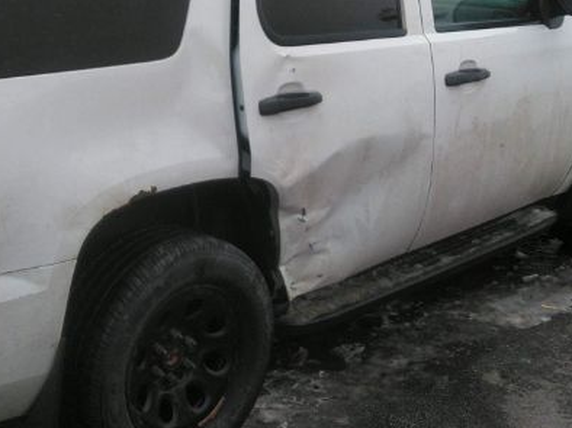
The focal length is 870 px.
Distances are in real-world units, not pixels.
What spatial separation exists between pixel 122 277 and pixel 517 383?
182 centimetres

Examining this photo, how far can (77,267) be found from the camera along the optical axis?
8.02 ft

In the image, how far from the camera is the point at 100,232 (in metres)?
2.44

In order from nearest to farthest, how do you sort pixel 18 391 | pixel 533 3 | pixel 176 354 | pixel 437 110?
pixel 18 391 → pixel 176 354 → pixel 437 110 → pixel 533 3

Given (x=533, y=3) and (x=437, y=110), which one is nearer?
(x=437, y=110)

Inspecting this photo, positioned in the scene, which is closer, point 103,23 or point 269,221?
point 103,23

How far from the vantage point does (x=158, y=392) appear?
2689 mm

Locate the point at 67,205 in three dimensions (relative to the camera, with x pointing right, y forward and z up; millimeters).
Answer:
(-570, 2220, 22)

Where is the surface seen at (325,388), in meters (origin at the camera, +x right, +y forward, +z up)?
(0.15, 3.45, -0.67)

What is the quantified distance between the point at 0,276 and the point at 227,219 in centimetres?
98

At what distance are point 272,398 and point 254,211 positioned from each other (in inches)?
32.7

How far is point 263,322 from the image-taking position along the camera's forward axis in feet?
9.41

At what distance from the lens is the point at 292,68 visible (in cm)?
281

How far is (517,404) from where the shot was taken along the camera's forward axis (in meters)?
3.44

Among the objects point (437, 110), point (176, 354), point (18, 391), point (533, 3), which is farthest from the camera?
point (533, 3)

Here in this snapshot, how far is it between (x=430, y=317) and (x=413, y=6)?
1.50 m

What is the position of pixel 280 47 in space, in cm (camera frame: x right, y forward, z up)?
(-2, 279, 53)

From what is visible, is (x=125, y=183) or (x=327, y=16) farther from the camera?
(x=327, y=16)

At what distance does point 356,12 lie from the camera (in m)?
3.14

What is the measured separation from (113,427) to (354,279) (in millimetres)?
1258

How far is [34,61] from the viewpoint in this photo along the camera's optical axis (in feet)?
7.06

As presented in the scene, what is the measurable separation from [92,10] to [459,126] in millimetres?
1720

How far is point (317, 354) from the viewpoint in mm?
3715
